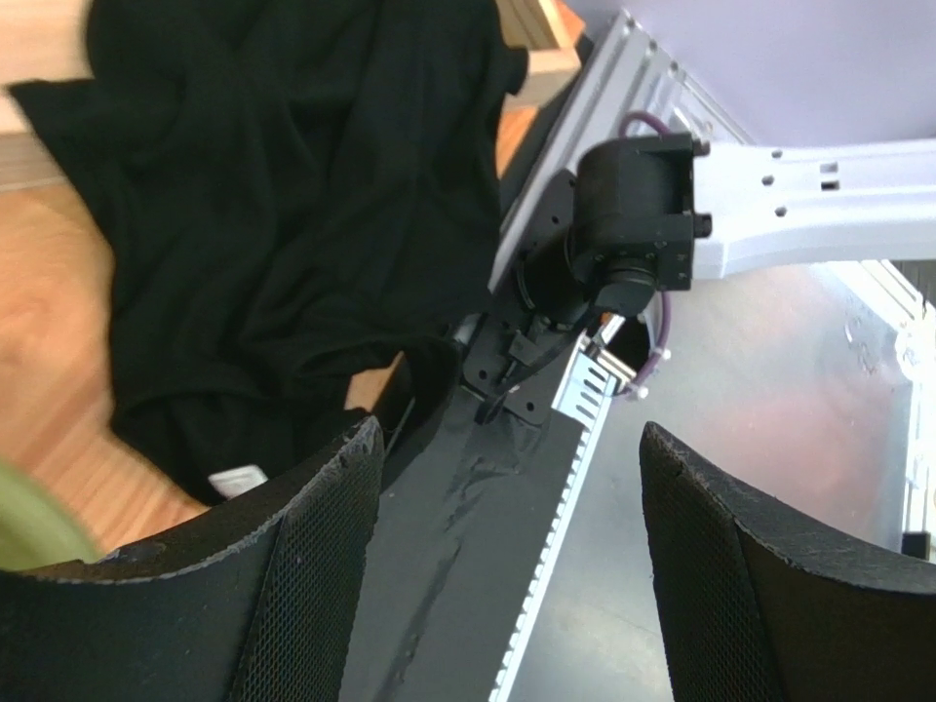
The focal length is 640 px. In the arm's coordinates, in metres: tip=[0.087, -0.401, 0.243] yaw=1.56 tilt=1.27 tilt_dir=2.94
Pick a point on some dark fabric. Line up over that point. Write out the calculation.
Dark fabric: at (272, 139)
Spot straight below the gripper: (290, 514)
Gap right in the picture ≈ -0.044 m
Gap up in the picture ≈ 0.189 m
Picture right, in the arm's axes = (cos(yaw), sin(yaw)) = (cos(1.56), sin(1.56)) = (0.011, 1.000)
Picture up, in the arm's axes = (-sin(yaw), cos(yaw)) = (-1.000, 0.011)
Move = gap right × picture right + gap up × picture up = -0.044 × (0.011, 1.000) + 0.189 × (-1.000, 0.011) = (-0.189, -0.042) m
Goal = tip + move = (0.087, -0.401) + (-0.189, -0.042) = (-0.102, -0.443) m
Length of the move = √((-0.189)² + (-0.042)²) = 0.194 m
Lined up already (within 0.02 m)? 0.194 ≥ 0.02, so no
